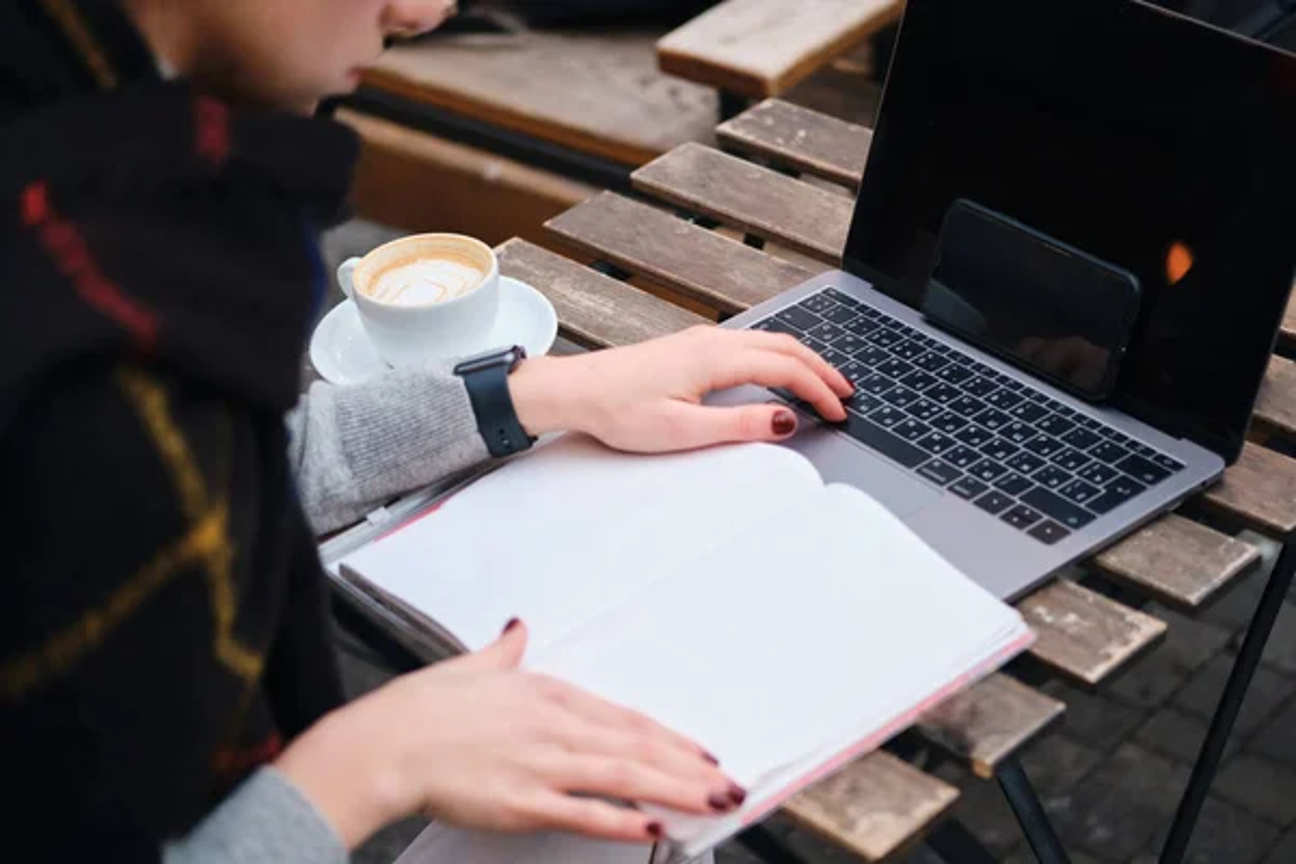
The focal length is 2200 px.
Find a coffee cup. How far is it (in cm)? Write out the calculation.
Location: (424, 297)
Edge pixels: (348, 297), (497, 294)
Size in pixels = √((497 − 348)² + (297 − 294)²) = 149 px
Actual size ≈ 8.5 cm
Distance = focal length × actual size ÷ size in pixels = 2200 × 8.5 ÷ 149 = 125.5 cm
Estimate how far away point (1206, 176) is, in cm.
114.2
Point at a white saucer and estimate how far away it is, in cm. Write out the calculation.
Location: (366, 363)
Edge pixels: (312, 353), (556, 314)
Size in pixels = √((556 − 312)² + (353 − 314)²) = 247 px
Actual size ≈ 14.5 cm
Distance = focal length × actual size ÷ size in pixels = 2200 × 14.5 ÷ 247 = 129.1 cm
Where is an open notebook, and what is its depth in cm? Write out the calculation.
Location: (700, 603)
Edge pixels: (363, 545), (992, 668)
Size in pixels = √((992 − 363)² + (668 − 545)²) = 641 px
Actual size ≈ 30.4 cm
Distance = focal length × actual size ÷ size in pixels = 2200 × 30.4 ÷ 641 = 104.3 cm
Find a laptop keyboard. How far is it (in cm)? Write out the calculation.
Location: (973, 422)
Edge pixels: (770, 318), (1128, 500)
Size in pixels = √((1128 − 770)² + (500 − 318)²) = 402 px
Actual size ≈ 21.4 cm
Distance = focal length × actual size ÷ size in pixels = 2200 × 21.4 ÷ 402 = 117.1 cm
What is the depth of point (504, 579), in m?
1.07
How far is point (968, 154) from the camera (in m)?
1.25
